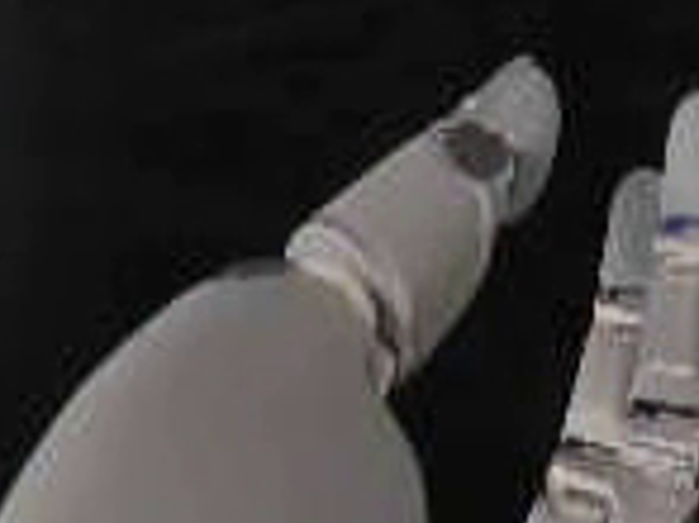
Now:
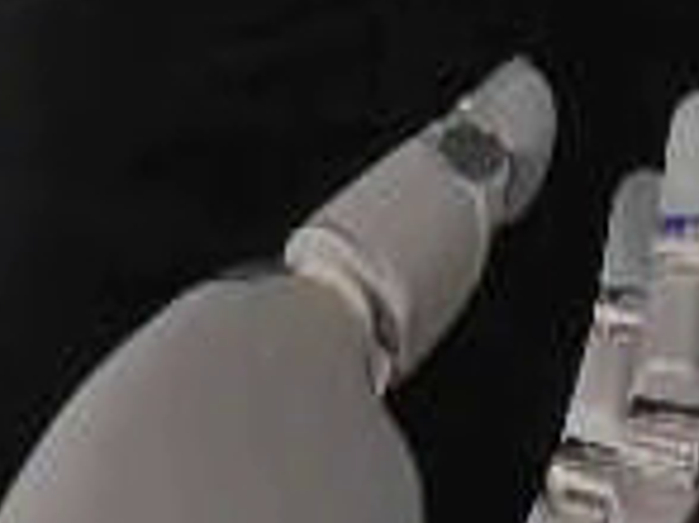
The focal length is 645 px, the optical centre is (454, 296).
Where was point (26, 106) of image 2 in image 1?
[29, 74]
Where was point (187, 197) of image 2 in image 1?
[187, 171]
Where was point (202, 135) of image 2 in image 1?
[203, 111]
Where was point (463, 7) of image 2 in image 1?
out of view
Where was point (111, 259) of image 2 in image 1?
[111, 228]
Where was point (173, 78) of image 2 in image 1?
[176, 53]
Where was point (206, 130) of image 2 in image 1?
[208, 107]
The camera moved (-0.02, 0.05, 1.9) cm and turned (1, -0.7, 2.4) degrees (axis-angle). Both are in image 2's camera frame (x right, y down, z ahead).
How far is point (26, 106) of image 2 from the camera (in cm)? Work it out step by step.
Match in image 1: (29, 74)
Lens distortion: too large to triangulate
Depth by eye ≈ 100.7 cm
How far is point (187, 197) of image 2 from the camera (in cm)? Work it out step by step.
Match in image 1: (187, 171)
Lens distortion: too large to triangulate
Depth by eye ≈ 82.7 cm
